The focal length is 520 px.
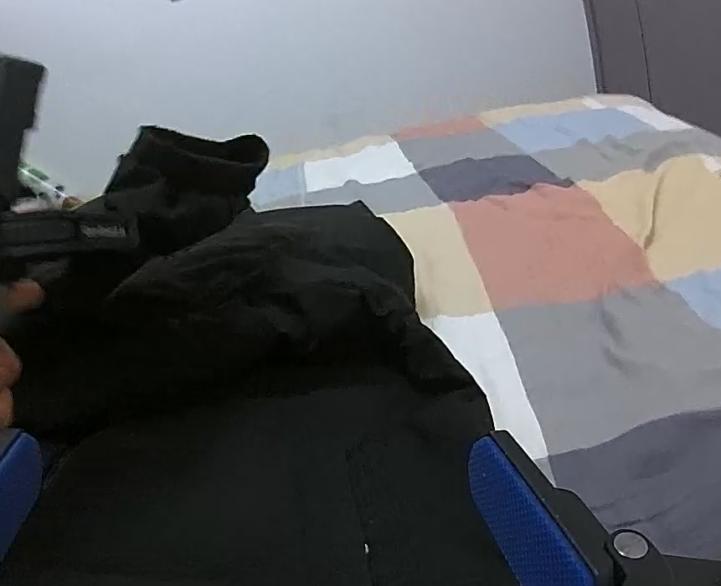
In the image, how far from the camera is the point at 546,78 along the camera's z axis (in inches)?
73.57

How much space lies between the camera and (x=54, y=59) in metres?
1.644

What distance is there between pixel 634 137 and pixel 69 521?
858mm

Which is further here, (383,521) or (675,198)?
(675,198)

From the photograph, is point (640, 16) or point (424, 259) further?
point (640, 16)

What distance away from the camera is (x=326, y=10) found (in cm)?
169.6

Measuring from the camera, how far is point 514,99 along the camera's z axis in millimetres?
1908

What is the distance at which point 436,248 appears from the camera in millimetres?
560

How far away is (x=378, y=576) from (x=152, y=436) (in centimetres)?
17.8

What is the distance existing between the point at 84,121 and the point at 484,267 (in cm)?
189.4

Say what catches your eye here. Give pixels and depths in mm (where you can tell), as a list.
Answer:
- large black padded jacket [254,521]: 233 mm
- patchwork bed [673,270]: 425 mm
- sleeve cuff [196,161]

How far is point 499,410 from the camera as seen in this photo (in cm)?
33.4

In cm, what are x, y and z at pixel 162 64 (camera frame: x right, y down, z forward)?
(-72.2, -88.6, 172.5)

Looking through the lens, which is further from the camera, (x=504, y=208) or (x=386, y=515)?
(x=504, y=208)

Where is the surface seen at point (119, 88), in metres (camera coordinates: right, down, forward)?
(-0.914, -0.815, 1.744)

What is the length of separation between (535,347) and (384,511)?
196 mm

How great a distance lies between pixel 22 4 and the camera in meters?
1.502

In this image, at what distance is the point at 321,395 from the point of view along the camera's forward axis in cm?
34.2
